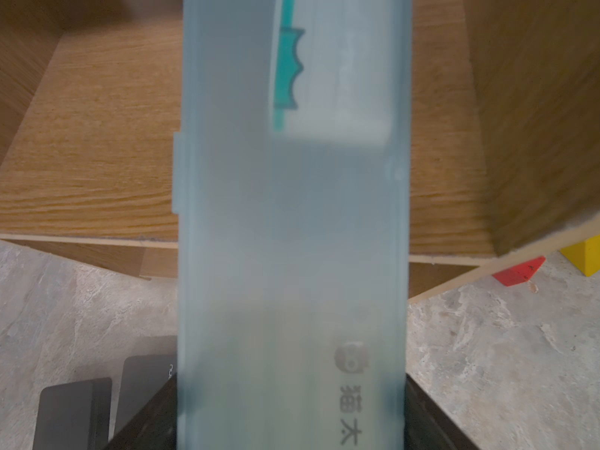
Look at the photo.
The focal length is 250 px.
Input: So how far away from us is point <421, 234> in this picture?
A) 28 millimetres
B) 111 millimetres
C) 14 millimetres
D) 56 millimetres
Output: B)
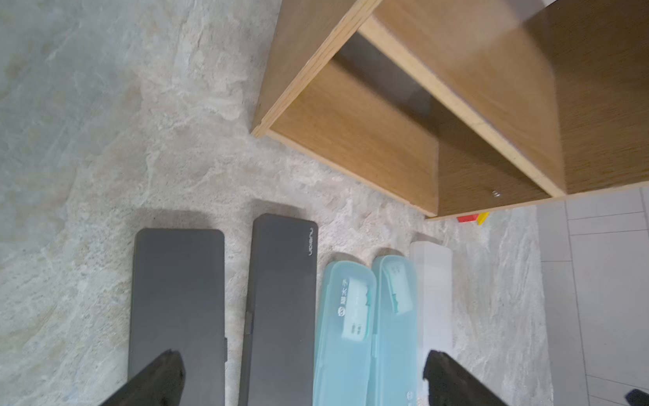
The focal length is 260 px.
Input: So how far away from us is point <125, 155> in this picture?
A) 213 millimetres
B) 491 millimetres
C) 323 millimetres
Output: A)
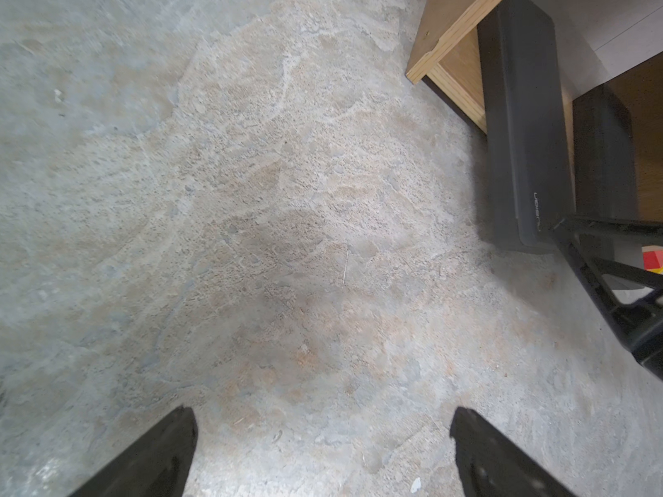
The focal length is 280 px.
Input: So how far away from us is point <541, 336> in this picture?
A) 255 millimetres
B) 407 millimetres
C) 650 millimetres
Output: A)
